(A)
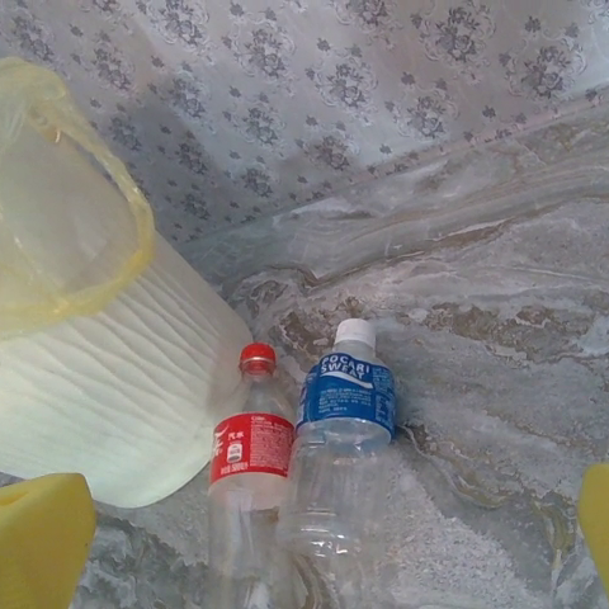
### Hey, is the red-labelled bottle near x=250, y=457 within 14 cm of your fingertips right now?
no

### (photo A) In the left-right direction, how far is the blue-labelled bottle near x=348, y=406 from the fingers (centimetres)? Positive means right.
1.1

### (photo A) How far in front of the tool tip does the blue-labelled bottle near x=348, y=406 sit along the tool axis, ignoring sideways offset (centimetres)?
18.6

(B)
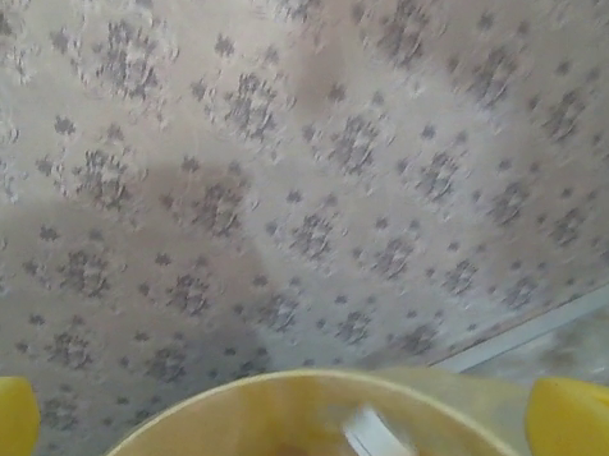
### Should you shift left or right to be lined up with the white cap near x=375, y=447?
right

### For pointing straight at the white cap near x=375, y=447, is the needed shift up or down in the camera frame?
down

